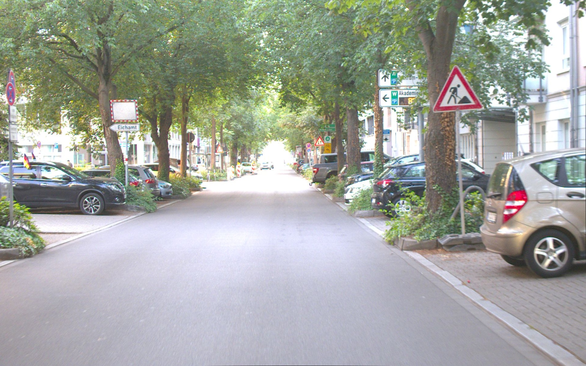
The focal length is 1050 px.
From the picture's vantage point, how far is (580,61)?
1221 inches

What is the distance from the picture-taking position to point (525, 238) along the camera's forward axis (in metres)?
13.0

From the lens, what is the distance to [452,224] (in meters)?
17.9

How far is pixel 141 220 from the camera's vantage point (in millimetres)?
29652

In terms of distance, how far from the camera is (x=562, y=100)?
111ft

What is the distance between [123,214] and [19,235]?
48.2 feet

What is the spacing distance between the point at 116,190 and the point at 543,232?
21.3 m

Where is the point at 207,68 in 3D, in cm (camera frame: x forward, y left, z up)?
(4399, 350, 465)

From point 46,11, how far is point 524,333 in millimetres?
23537

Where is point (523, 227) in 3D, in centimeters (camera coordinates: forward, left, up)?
(1306, -291, -60)

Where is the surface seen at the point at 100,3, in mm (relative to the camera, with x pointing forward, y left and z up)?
(30191, 5488, 5056)

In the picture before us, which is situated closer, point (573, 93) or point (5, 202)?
point (5, 202)

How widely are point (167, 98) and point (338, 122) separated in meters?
15.1

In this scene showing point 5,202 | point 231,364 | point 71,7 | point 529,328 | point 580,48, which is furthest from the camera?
point 580,48

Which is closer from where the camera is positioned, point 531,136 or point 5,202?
point 5,202

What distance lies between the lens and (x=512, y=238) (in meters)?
13.2

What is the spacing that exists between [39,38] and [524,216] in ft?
65.9

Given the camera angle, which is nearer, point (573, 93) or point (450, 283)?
point (450, 283)

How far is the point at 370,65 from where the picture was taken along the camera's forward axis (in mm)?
33504

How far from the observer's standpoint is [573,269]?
42.7 feet

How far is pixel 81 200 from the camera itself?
106 feet

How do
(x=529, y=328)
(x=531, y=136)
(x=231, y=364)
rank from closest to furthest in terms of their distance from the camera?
1. (x=231, y=364)
2. (x=529, y=328)
3. (x=531, y=136)

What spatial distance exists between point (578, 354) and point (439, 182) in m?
9.90
